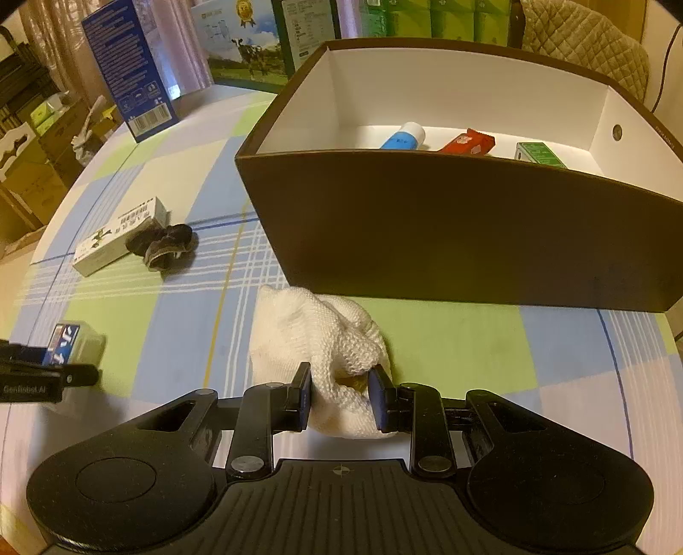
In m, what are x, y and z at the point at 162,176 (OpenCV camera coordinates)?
(-0.236, -0.159, 0.357)

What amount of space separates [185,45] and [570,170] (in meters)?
1.556

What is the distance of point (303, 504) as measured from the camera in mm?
47

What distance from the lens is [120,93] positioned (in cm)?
35.3

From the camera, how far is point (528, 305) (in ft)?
0.661

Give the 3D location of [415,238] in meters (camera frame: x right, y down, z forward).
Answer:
(0.040, -0.030, 0.164)

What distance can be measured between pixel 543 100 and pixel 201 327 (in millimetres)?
421

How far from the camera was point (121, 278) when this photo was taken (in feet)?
0.884

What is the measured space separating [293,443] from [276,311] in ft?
0.283

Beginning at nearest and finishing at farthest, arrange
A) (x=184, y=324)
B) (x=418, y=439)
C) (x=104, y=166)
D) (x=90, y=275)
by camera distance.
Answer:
1. (x=418, y=439)
2. (x=184, y=324)
3. (x=90, y=275)
4. (x=104, y=166)

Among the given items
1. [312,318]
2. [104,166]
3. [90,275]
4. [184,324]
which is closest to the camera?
[312,318]

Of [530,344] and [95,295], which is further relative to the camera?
[95,295]

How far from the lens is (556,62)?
0.216 m

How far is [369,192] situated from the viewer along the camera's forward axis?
14.2 centimetres

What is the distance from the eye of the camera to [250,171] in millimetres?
142

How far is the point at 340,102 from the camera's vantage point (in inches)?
12.64

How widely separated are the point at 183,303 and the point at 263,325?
14.0cm

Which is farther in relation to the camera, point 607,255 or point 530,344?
point 530,344

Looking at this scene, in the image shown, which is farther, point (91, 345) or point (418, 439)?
point (91, 345)

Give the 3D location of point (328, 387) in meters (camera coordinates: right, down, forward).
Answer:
(-0.004, 0.033, 0.114)

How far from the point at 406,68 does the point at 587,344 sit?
0.314 meters

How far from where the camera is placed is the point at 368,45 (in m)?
0.259

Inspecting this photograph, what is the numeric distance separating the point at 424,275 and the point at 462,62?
0.838 ft
